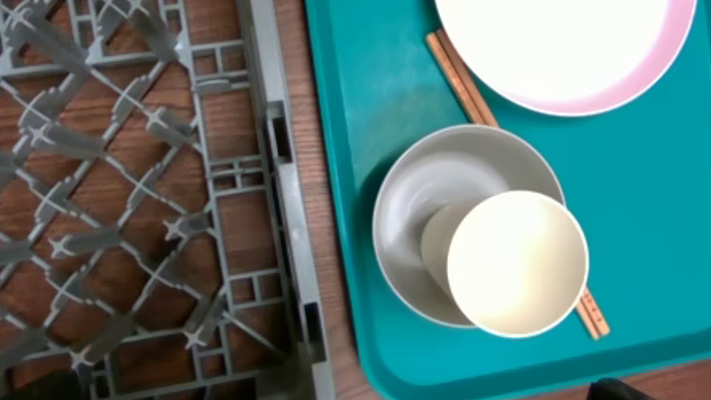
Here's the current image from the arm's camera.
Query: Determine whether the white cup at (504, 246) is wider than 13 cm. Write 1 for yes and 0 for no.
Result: 0
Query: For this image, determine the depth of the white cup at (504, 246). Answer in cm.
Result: 26.8 cm
